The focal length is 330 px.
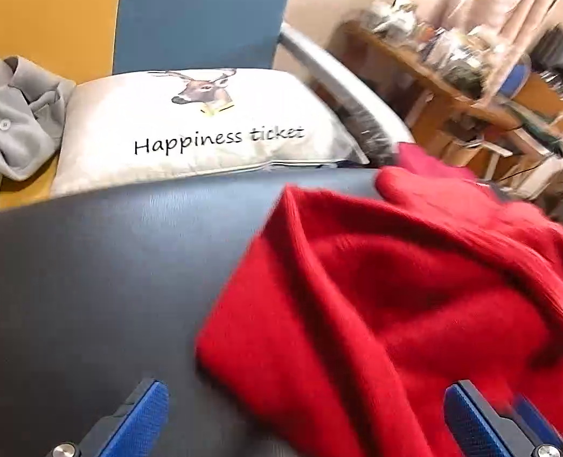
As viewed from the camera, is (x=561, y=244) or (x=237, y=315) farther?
(x=561, y=244)

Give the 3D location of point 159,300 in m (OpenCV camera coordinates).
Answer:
(-0.075, 0.042, 0.190)

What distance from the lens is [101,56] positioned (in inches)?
20.95

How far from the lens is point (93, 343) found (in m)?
0.16

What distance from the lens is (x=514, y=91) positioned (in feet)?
4.25

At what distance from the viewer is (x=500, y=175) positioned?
54.41 inches

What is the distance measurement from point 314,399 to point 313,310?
4.8 cm

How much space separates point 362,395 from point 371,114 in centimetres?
46.5

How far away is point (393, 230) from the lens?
0.717ft

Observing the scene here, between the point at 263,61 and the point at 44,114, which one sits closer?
the point at 44,114

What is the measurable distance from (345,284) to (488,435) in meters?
0.15

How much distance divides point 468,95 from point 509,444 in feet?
3.13

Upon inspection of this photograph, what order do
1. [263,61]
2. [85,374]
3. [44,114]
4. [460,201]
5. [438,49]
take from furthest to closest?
1. [438,49]
2. [263,61]
3. [44,114]
4. [460,201]
5. [85,374]

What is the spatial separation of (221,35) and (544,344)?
0.75 meters

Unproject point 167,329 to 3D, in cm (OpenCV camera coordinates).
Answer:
(-6.7, 5.7, 17.9)

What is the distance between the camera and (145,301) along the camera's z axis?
18.7cm

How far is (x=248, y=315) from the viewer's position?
0.593 feet

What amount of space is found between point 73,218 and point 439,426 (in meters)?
0.29

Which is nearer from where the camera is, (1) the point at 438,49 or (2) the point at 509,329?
(2) the point at 509,329

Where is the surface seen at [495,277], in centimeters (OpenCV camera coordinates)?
(14.7, 2.9, 19.2)

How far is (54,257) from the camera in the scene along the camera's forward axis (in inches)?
7.28

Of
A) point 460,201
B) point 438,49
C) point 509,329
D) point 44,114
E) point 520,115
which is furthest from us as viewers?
point 520,115

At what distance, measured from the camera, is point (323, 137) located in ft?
1.81
